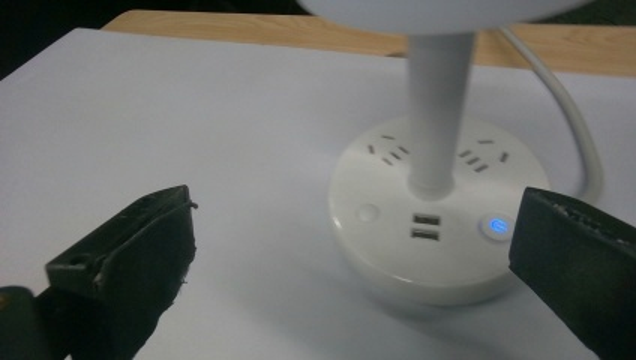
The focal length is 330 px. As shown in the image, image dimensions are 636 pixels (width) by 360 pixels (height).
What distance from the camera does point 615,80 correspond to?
228 millimetres

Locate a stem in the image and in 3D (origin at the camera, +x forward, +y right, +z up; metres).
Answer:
(438, 105), at (0.125, 0.046, 0.028)

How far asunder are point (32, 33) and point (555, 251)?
77.4cm

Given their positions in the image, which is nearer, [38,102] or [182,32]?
[38,102]

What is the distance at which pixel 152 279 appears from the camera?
6.9 cm

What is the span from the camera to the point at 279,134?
0.272 m

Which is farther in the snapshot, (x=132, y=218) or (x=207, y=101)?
(x=207, y=101)

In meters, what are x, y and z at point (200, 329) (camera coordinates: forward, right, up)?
(0.188, -0.068, -0.087)

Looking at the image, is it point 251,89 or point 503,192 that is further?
point 251,89

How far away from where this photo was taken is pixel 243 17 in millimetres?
465

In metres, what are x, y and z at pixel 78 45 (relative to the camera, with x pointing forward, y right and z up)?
(0.493, -0.364, 0.204)

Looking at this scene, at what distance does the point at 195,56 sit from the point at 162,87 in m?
0.059

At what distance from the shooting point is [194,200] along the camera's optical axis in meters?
0.250

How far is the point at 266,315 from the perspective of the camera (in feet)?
0.604

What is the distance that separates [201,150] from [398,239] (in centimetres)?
19.3

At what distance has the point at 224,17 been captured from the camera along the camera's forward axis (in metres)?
0.482

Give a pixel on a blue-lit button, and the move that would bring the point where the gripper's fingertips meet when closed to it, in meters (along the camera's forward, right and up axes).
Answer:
[497,224], offset (0.043, 0.077, -0.015)

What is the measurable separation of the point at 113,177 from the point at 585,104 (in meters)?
0.374

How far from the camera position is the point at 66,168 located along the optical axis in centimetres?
31.1
